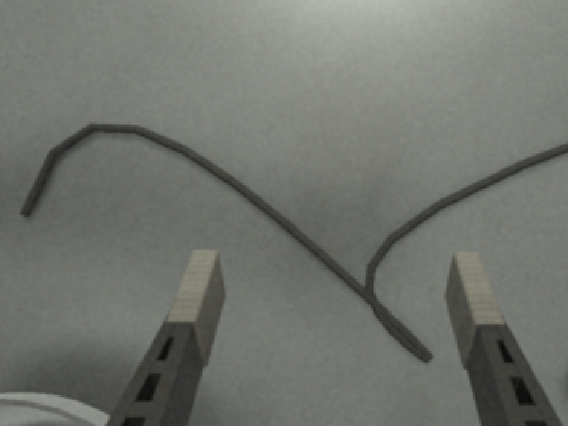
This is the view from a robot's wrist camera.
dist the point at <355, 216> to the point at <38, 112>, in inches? 6.9 inches
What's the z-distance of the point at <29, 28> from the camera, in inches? 9.6 inches
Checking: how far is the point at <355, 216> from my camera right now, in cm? 23.7 centimetres
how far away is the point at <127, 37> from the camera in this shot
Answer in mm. 237 millimetres
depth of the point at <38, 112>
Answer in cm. 25.1 centimetres
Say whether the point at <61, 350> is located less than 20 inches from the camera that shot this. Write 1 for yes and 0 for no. 1
